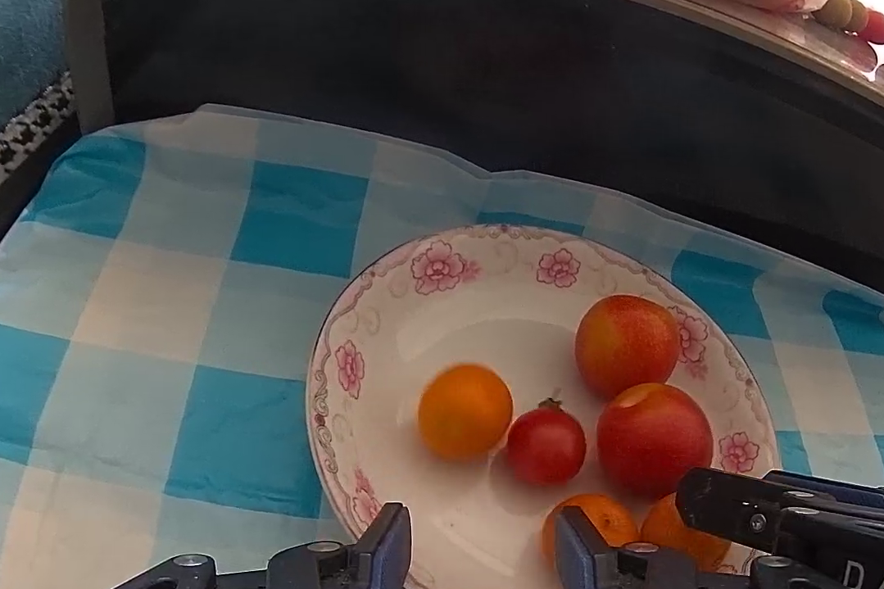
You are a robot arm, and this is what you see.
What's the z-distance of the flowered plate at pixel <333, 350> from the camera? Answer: about 20.9 centimeters
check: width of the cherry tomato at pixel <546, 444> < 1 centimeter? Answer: no
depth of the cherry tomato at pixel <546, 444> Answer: about 21.3 centimeters
